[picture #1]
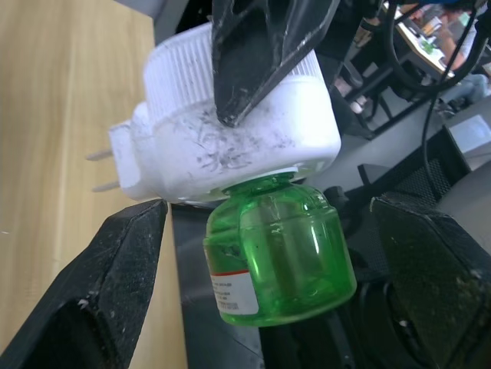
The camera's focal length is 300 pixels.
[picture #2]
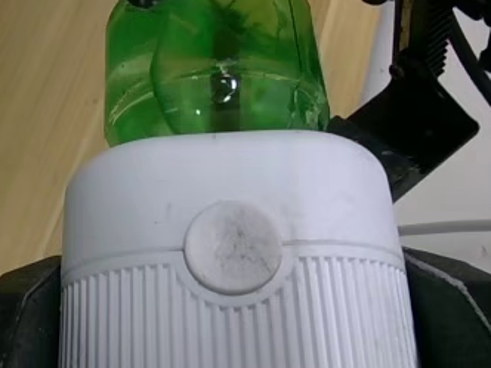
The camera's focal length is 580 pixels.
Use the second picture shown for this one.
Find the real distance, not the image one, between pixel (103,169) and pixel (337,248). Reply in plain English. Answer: About 34 millimeters, straight-line.
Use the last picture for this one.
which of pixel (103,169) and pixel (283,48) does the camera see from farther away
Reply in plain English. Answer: Looks like pixel (283,48).
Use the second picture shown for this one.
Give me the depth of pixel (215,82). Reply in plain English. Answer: Depth: 105 millimeters.
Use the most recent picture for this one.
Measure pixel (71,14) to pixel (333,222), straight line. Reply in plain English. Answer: My estimate is 272 millimeters.
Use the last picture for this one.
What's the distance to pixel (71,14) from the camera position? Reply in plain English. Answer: 310 millimeters.
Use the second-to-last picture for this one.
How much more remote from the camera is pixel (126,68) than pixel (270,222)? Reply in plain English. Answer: 287 millimeters, approximately.
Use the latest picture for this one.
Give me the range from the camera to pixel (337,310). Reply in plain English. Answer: Estimated at 73 millimeters.
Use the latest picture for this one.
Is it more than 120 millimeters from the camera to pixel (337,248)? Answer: No.
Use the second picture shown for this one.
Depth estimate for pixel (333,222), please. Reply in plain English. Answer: 79 millimeters from the camera.
